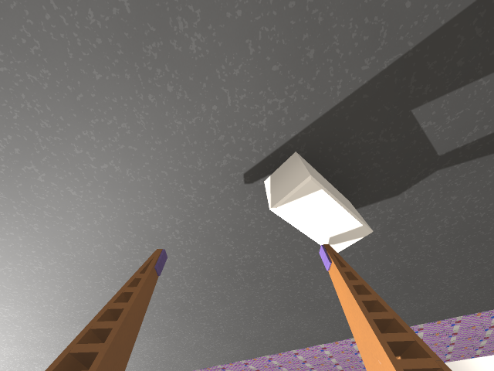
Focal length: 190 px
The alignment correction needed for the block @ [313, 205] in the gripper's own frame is 4 centimetres right and 4 centimetres up.
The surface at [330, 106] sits 11 centimetres from the gripper's fingertips.
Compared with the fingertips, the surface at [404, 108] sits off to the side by 10 centimetres right.
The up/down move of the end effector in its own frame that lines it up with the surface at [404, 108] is 9 centimetres up.
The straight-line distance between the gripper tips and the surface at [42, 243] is 20 centimetres.
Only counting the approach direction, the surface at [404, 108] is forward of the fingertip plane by 4 centimetres.
